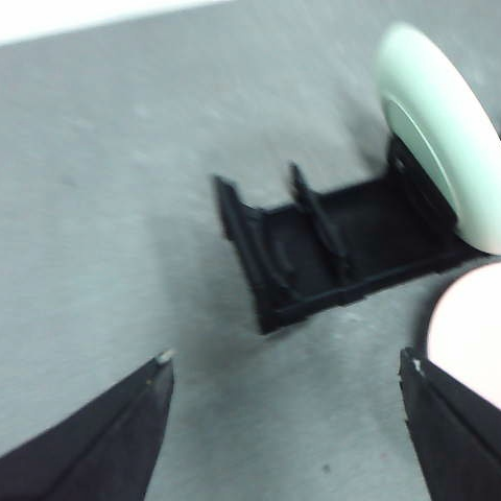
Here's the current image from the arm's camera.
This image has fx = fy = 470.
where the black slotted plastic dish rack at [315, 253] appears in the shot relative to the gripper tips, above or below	above
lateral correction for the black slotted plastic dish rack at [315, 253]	right
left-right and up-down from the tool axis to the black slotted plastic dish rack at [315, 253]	right: 2.5cm, down: 8.6cm
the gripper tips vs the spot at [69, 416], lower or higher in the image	higher
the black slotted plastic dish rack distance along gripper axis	30.9cm
